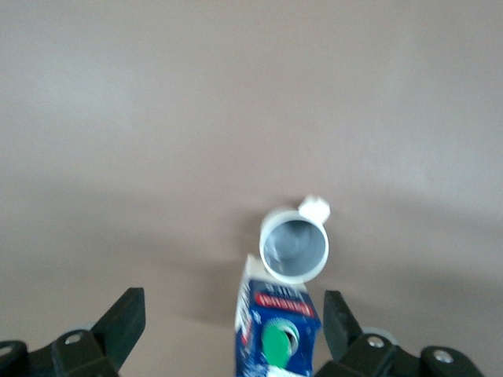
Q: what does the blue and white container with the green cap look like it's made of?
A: It looks like coated cardboard with a plastic cap.
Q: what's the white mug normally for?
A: It's for holding drinks and drinking from.
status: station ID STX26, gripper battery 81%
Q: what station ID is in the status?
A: The station ID is STX26.
Q: How far past the fingertips, in the pointing direction, is the milk at x=275, y=330? Use centimetres. Reply in plain English.
A: Still 10.6 centimetres.
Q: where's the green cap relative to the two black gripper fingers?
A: Between the two fingers
Q: How far should you strafe to line up with the cup at x=293, y=251? Use centimetres. Reply in plain English.
A: Roughly 6.9 centimetres to the right.
Q: Advance the TCP 40 centimetres along its approach direction: would it remain short of the cup at x=293, y=251? Yes or no?
A: no
Q: Compared with the jaws, is the milk at x=275, y=330 on the left or the right? Reply in plain English.
A: Right!
